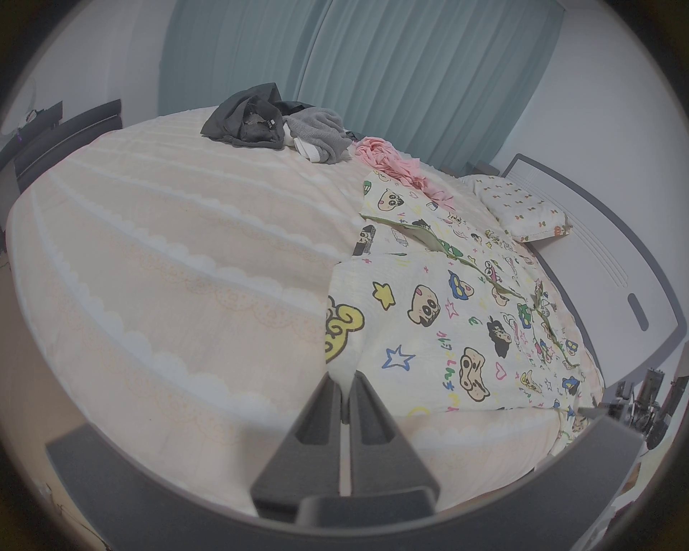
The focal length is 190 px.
1. From this vantage point, how far off is the point at 217,237, in centimetres? Round it. Write numbers in words.
fifteen centimetres
2. Need the camera-distance difference: the point at 431,127 minus the point at 199,265. Answer in centimetres. Round it. Write numbers in words.
one hundred two centimetres
3. How far away does the point at 209,256 sit from the point where this was shot, in centimetres? Round it. Write numbers in words.
thirteen centimetres
4. distance camera the point at 442,223
Answer in centimetres. Round it. Write numbers in words.
thirty-two centimetres
5. For this image, determine the depth of the point at 293,312. Answer in centimetres. Round it. Write numbers in words.
thirteen centimetres
6. Find the distance between the point at 249,359 and the camera. Answer in centimetres. Round it. Write numbers in words.
ten centimetres
